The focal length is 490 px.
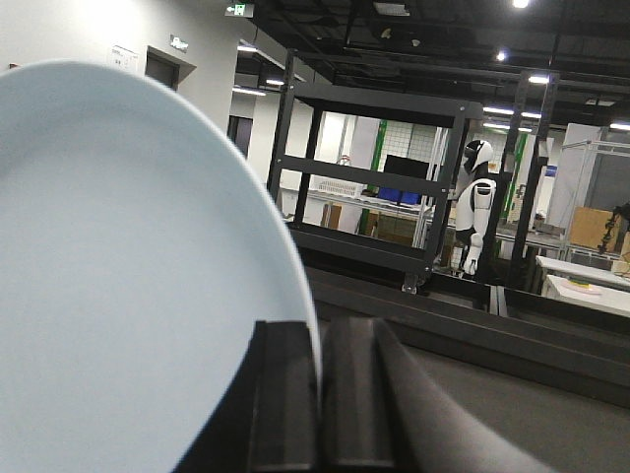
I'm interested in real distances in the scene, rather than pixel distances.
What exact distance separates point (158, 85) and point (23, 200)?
2.76 inches

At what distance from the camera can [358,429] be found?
0.261 ft

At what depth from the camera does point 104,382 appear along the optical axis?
155mm

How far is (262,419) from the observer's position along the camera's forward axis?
0.079m

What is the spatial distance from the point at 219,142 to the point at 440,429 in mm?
89

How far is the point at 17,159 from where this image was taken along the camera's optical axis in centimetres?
16.4

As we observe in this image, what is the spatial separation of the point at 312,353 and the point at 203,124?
0.068m

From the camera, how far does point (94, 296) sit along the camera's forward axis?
158 millimetres

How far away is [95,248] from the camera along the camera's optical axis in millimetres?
159

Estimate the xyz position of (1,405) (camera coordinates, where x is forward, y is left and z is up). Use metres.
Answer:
(0.158, 0.101, -0.060)

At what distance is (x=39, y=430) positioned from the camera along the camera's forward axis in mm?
155

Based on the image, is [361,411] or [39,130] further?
[39,130]

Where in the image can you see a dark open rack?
[373, 177]

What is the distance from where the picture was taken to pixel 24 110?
6.16 inches

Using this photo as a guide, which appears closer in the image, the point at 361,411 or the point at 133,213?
the point at 361,411

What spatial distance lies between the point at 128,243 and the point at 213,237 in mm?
30

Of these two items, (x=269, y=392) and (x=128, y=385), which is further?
(x=128, y=385)

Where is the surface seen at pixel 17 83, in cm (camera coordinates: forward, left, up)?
(14.9, 9.0, 4.2)

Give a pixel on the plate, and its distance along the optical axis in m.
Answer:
(127, 276), 0.155 m
